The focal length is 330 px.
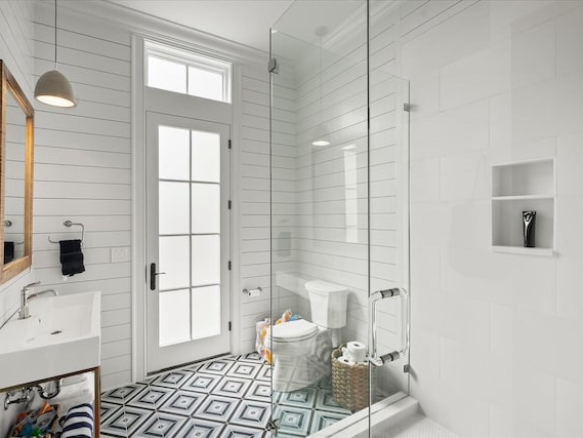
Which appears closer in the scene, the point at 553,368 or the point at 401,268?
the point at 553,368

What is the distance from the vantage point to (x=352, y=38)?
141 centimetres

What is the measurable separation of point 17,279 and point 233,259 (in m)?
1.53

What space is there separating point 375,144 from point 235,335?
224 cm

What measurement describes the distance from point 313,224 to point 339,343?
544 millimetres

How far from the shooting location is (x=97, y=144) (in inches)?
93.7

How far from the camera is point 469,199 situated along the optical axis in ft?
4.95

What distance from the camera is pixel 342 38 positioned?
1.43 meters

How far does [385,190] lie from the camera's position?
152 centimetres

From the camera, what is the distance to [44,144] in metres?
2.20

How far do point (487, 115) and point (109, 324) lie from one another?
2.72 meters

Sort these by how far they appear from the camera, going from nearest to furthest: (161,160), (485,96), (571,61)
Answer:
1. (571,61)
2. (485,96)
3. (161,160)

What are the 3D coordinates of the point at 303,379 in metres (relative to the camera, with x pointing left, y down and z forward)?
(-0.06, 0.76, 1.55)

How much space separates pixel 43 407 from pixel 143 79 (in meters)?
2.31

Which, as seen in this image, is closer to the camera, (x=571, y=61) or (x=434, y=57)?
(x=571, y=61)

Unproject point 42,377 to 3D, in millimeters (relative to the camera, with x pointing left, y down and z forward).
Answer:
(1044, 666, 1335)

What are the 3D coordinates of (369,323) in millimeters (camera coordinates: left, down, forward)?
(-332, 447, 1402)

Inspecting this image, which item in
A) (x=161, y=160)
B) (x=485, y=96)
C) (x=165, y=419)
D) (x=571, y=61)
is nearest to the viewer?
(x=571, y=61)

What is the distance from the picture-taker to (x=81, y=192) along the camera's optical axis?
232 cm

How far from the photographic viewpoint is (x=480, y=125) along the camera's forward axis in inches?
57.4

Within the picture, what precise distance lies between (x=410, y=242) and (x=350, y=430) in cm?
94

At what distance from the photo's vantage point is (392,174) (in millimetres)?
1569

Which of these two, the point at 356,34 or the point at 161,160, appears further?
the point at 161,160
